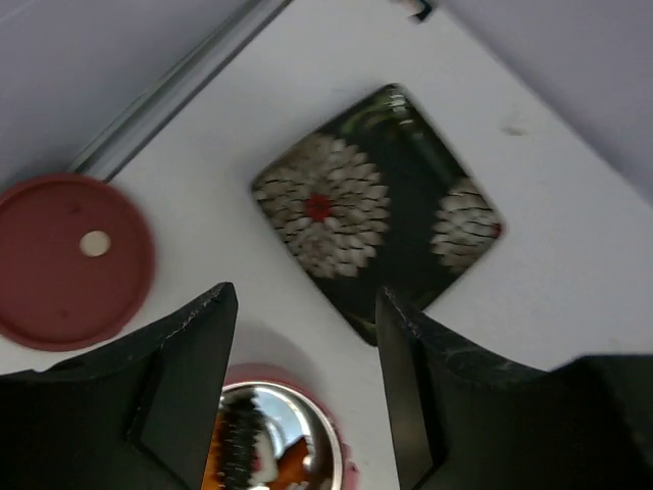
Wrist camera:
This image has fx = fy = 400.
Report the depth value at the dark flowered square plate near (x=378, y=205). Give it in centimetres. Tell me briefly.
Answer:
Approximately 39.1 cm.
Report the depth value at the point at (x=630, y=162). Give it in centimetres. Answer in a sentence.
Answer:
Its depth is about 46.0 cm.
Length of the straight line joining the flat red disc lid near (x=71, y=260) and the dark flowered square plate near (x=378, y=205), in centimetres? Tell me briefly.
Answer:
27.4 cm
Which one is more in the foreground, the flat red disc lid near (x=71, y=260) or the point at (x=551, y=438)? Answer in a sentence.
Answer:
The closer one is the point at (x=551, y=438).
